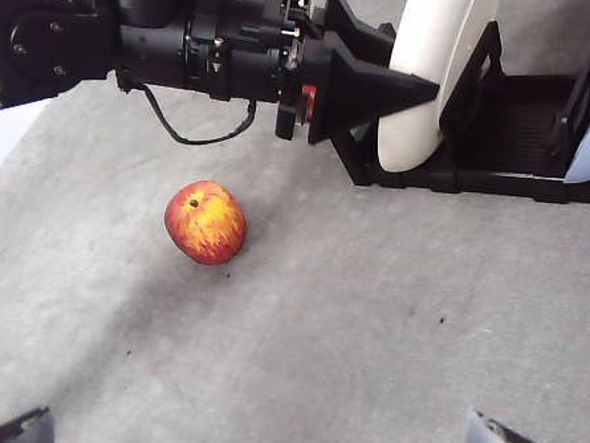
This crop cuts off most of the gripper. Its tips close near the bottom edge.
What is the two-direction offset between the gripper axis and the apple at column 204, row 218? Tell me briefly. The gripper should go 2.4 inches left and 1.8 inches down.
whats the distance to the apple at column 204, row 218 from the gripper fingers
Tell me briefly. Looks like 16.4 inches.
